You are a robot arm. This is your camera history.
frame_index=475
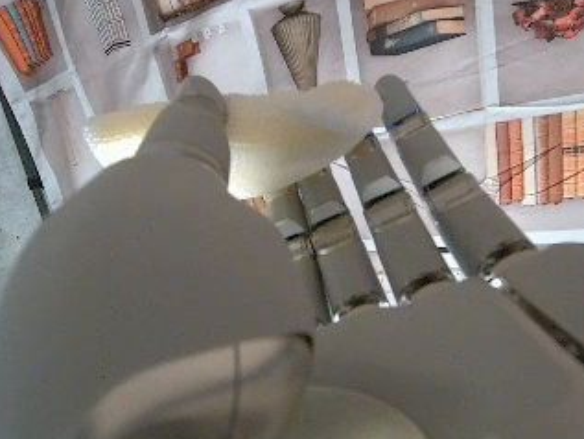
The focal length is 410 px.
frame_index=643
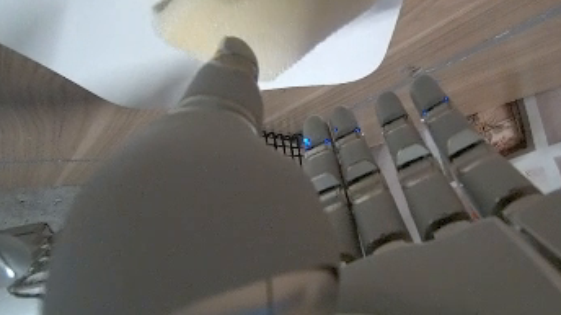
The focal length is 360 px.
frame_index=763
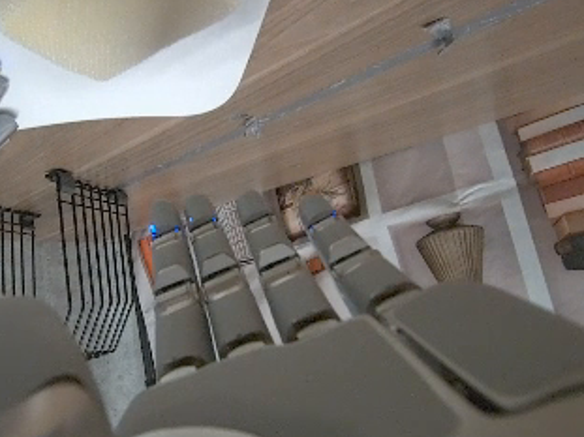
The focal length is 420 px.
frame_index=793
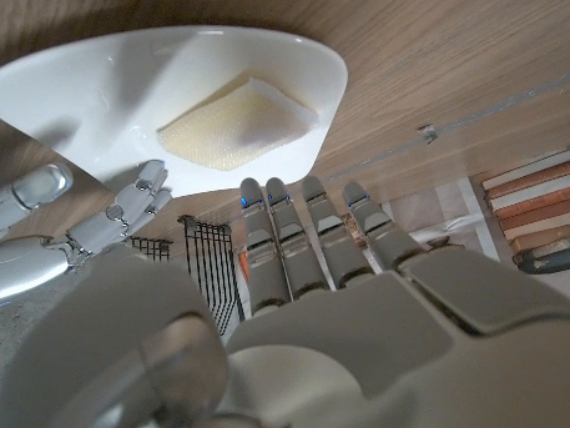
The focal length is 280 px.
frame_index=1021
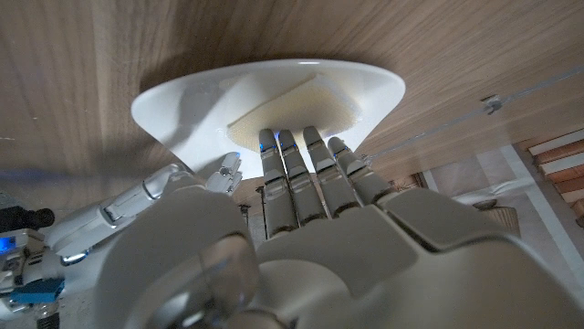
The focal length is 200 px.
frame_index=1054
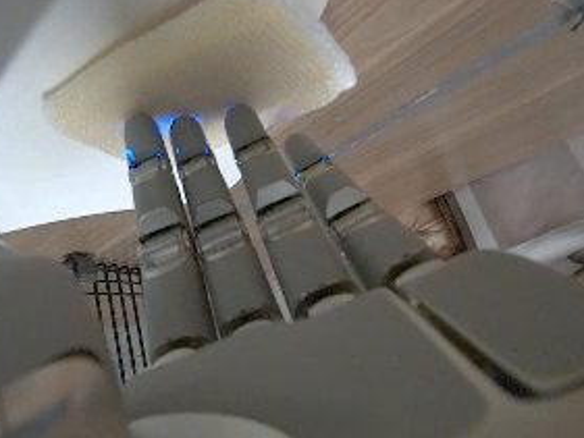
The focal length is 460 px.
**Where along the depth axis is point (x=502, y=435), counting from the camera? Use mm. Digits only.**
57

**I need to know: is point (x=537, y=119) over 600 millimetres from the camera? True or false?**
False

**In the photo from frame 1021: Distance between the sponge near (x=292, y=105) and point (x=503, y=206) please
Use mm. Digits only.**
524

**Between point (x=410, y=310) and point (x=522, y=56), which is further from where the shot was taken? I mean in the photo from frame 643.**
point (x=522, y=56)

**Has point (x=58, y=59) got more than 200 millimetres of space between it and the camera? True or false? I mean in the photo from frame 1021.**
False

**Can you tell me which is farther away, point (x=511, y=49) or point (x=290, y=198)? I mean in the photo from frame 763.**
point (x=290, y=198)

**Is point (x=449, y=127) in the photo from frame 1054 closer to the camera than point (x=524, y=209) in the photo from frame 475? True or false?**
True

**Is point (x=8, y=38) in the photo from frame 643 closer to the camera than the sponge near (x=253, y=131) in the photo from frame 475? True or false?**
False

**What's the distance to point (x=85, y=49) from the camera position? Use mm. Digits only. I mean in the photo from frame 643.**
233

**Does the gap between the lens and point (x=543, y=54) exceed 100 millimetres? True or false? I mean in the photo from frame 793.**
True

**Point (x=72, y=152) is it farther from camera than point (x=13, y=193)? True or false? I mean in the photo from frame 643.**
False

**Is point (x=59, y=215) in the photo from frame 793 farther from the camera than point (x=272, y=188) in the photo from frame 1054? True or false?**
True

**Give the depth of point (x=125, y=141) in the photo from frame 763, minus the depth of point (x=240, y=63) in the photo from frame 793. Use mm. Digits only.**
246

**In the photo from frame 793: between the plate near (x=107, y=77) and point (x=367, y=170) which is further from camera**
point (x=367, y=170)

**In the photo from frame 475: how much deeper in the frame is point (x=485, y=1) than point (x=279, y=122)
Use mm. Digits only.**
352

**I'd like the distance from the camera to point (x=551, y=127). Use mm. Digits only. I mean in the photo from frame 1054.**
455

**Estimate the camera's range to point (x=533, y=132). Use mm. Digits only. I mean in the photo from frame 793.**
372

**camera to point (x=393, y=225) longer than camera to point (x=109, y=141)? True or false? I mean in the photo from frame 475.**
False

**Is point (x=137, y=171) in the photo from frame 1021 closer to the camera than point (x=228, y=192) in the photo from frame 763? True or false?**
True

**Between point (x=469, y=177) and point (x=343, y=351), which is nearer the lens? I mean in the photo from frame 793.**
point (x=343, y=351)

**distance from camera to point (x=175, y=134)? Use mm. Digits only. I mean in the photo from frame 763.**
406

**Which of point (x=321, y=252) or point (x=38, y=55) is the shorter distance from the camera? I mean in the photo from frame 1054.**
point (x=321, y=252)

